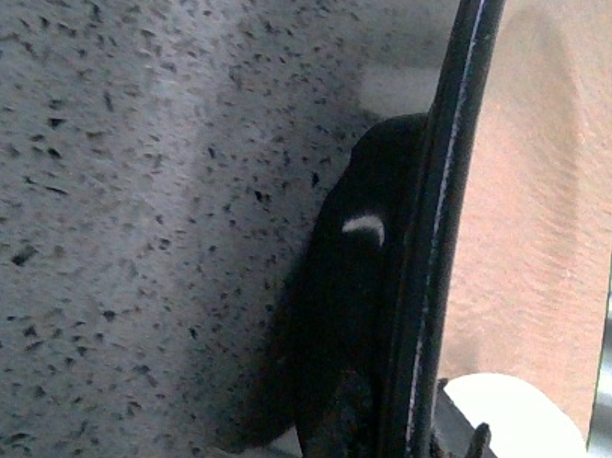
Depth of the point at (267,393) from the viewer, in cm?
14.4 centimetres
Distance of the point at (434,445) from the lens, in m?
0.075 metres
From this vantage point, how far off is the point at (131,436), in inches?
4.1 inches
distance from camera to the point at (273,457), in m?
0.153 metres
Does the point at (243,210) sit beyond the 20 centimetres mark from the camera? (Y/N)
N
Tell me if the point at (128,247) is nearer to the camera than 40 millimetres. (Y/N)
N
